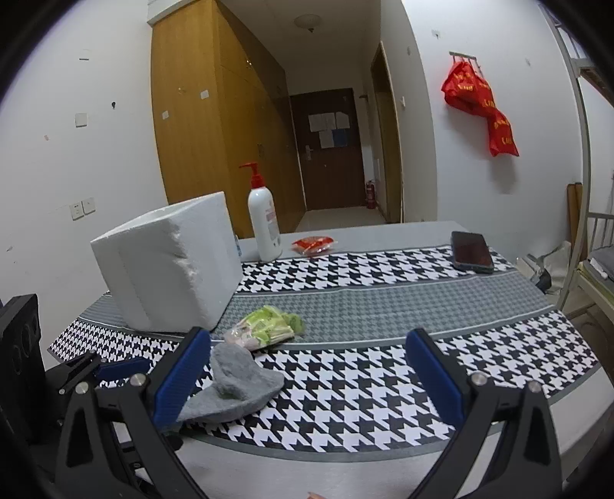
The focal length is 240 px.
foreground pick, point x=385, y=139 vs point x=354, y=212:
Point x=385, y=139.
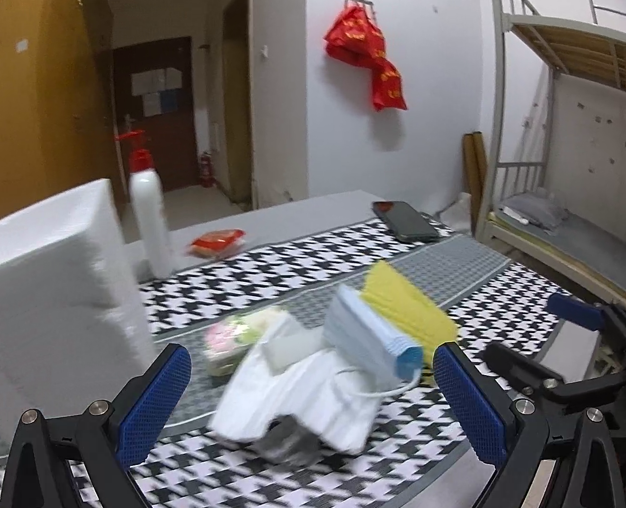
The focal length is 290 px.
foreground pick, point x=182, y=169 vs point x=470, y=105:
Point x=470, y=105.
